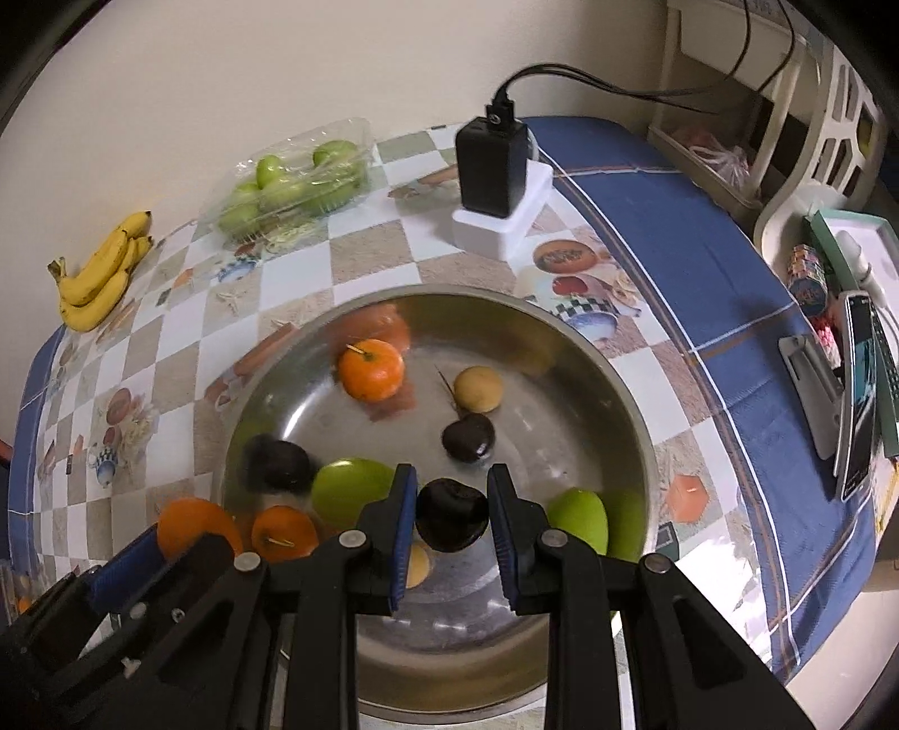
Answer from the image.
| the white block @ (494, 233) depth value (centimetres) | 22.8 |
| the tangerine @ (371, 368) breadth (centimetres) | 3.9 |
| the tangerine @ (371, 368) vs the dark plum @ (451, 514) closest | dark plum |
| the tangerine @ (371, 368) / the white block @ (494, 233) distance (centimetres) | 13.1 |
